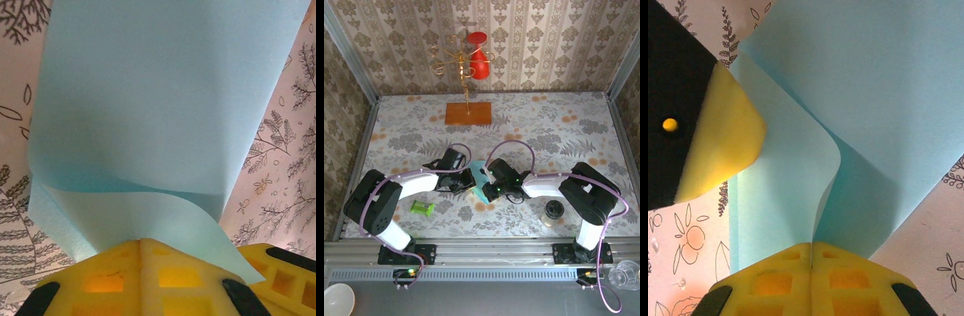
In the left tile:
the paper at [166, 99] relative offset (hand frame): Right 9 mm / up 51 mm / forward 19 mm.
